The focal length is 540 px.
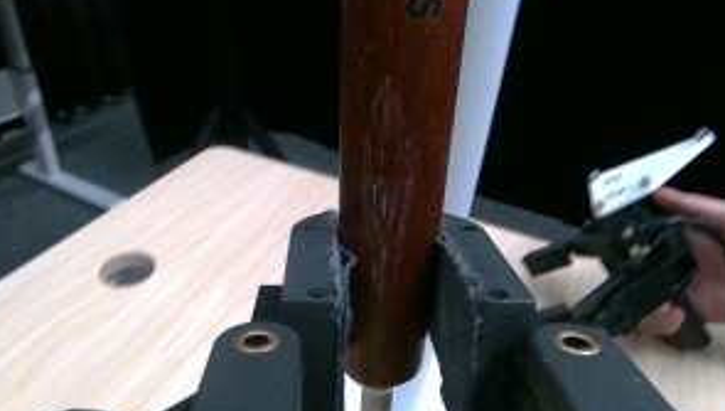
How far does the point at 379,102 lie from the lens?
0.255ft

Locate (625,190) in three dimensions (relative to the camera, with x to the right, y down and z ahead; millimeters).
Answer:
(190, -10, 394)

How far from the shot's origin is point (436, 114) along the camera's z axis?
7.9 centimetres

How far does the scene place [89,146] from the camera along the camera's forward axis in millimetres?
1942

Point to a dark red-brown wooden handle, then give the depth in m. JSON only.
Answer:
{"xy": [404, 114], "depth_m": 0.078}

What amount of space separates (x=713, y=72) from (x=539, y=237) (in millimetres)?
568

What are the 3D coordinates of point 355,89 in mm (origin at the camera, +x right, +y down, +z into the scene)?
(-1, -17, 79)

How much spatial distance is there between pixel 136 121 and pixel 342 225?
2.26 meters

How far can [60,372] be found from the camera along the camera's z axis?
0.38m

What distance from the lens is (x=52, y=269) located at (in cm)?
46.8

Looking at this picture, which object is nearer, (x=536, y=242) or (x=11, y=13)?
(x=536, y=242)

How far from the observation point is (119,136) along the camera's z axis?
203.4 cm

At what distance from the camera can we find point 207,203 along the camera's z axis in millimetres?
581

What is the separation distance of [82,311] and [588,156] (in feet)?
3.94

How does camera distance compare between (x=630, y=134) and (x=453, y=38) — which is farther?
(x=630, y=134)

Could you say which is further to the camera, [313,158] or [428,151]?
[313,158]

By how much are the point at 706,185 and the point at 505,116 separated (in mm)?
476

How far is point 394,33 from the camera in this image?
74mm
